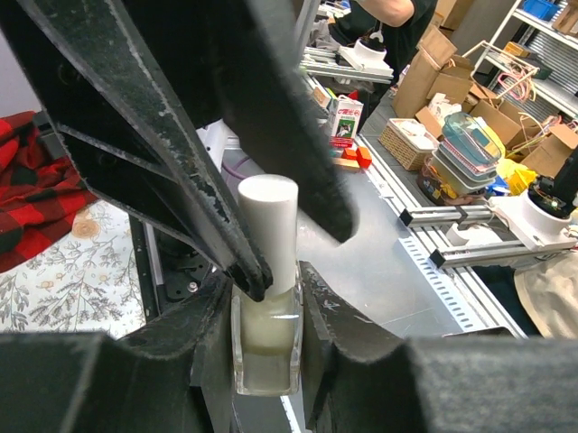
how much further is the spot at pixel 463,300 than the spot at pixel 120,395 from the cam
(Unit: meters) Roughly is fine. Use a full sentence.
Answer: Relative to the spot at pixel 120,395, the spot at pixel 463,300 is further back by 0.66 m.
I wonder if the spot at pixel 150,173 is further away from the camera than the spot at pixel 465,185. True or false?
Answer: False.
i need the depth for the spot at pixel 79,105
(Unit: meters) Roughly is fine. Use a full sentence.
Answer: The distance between the lens and the spot at pixel 79,105 is 0.11 m.
